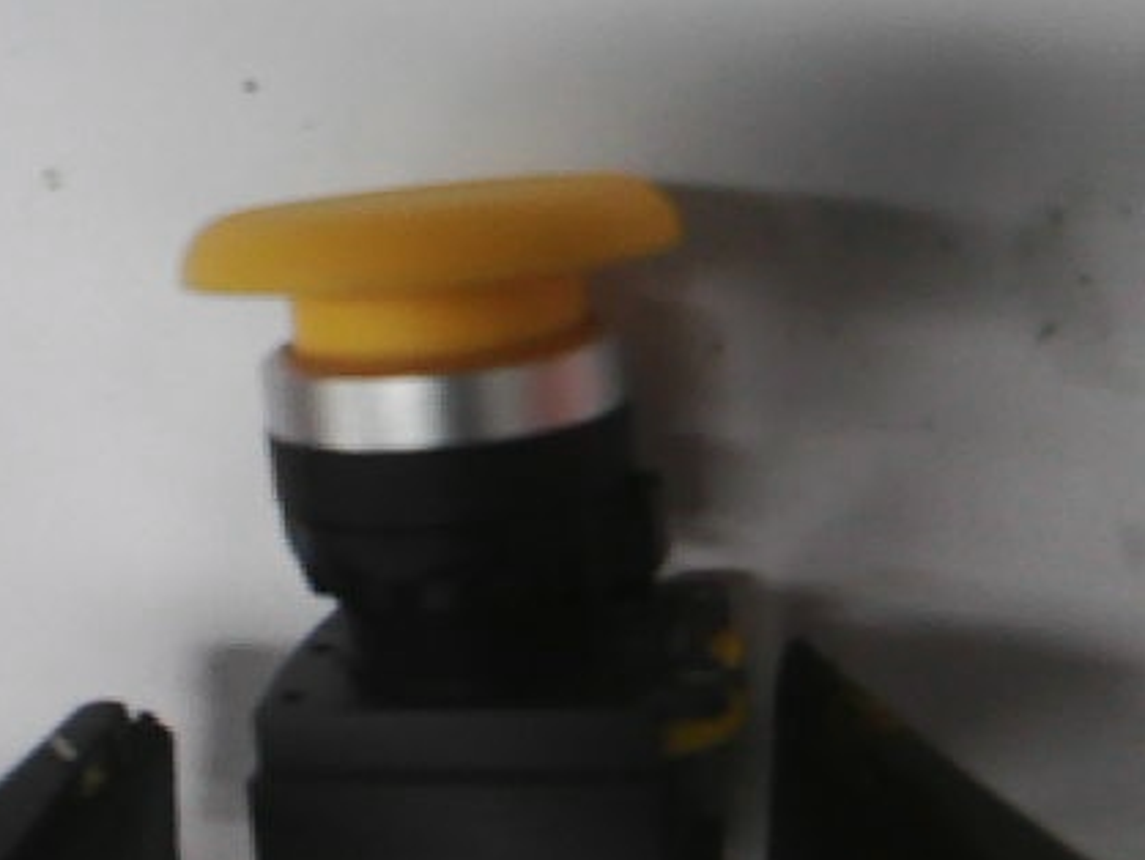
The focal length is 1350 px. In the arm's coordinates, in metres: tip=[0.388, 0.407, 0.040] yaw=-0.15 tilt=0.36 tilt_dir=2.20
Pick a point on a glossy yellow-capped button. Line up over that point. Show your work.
Glossy yellow-capped button: at (464, 623)
Going straight down, the gripper lands at: (475, 793)
Error right in the picture ≈ 0.003 m
Error up in the picture ≈ 0.019 m
Picture right, in the arm's axes = (cos(yaw), sin(yaw)) = (cos(-0.15), sin(-0.15)) = (0.989, -0.149)
Picture up, in the arm's axes = (-sin(yaw), cos(yaw)) = (0.149, 0.989)
Move = error right * picture right + error up * picture up = 0.003 * (0.989, -0.149) + 0.019 * (0.149, 0.989) = (0.006, 0.018) m
New position = tip + move = (0.388, 0.407) + (0.006, 0.018) = (0.394, 0.425) m
Length of the move = sqrt(0.006^2 + 0.018^2) = 0.019 m
Lined up before moving (within 0.02 m)? 0.019 < 0.02, so yes
